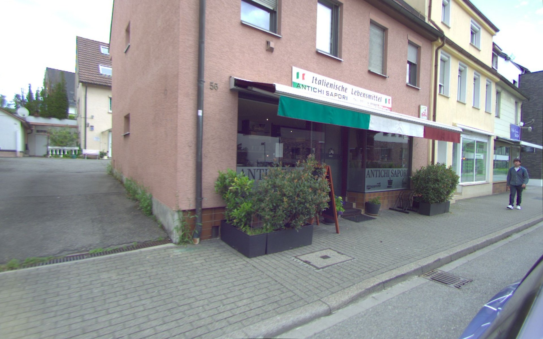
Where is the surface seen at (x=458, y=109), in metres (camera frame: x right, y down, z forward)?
(7.55, -2.18, 11.15)

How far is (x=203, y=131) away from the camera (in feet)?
15.3

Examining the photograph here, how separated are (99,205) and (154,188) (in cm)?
160

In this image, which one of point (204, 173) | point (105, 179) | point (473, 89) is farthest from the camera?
point (473, 89)

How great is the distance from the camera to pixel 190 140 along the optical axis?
4639 millimetres

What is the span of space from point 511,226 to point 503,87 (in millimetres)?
12038

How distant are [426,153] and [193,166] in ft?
27.9

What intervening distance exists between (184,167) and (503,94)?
709 inches

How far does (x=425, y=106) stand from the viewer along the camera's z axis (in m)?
9.50

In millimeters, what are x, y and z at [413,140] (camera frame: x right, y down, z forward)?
(4829, -807, 9292)

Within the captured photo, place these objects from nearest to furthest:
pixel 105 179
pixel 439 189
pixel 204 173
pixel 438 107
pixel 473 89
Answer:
pixel 204 173 < pixel 439 189 < pixel 105 179 < pixel 438 107 < pixel 473 89

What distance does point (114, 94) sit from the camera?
1024cm

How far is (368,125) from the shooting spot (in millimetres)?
5512

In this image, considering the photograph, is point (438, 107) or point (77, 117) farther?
point (77, 117)

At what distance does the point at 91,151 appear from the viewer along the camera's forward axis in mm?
23750

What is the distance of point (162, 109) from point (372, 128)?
4.13 meters

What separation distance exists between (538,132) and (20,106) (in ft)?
154

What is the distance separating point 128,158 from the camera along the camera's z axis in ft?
26.1

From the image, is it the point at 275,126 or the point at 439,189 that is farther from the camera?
the point at 275,126

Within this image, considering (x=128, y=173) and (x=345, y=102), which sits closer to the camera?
(x=345, y=102)

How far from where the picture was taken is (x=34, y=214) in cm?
532

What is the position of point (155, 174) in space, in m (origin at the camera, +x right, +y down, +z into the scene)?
(-2.27, 0.16, 5.65)

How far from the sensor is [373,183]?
808cm
